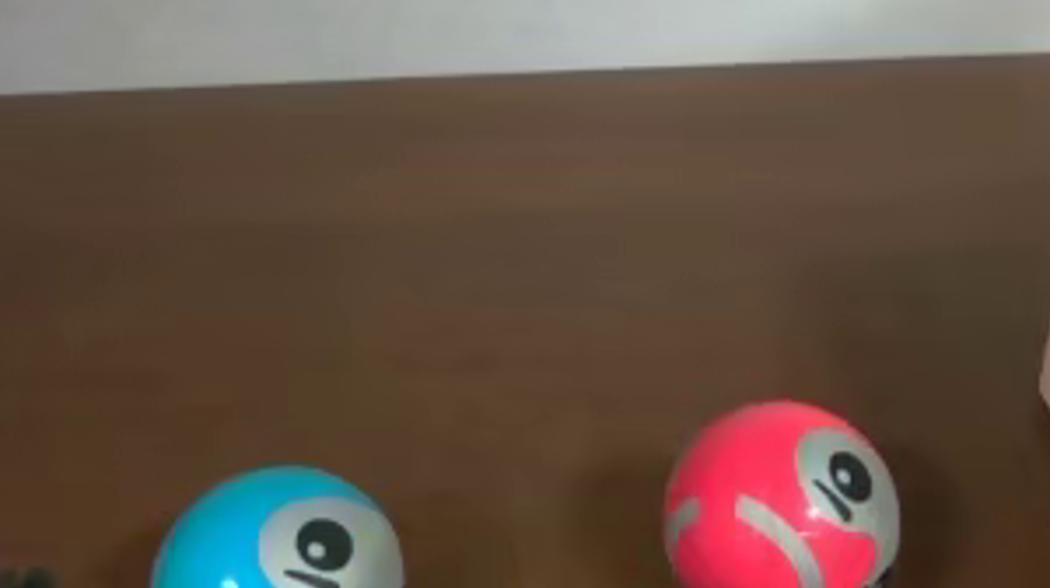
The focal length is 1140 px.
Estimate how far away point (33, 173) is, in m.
0.55
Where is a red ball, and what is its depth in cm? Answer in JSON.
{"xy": [782, 512], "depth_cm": 26.8}
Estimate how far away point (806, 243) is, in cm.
46.8
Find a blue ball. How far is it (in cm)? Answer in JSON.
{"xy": [278, 586], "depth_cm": 25.0}
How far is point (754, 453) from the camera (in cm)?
27.7
